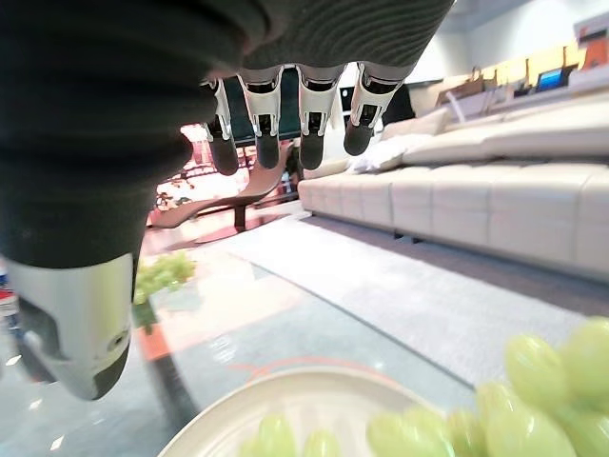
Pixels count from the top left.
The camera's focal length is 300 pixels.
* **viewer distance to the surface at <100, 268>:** 7 cm
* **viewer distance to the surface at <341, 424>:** 19 cm
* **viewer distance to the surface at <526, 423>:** 13 cm
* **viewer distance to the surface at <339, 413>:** 20 cm
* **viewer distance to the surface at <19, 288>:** 7 cm
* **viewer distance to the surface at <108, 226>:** 6 cm
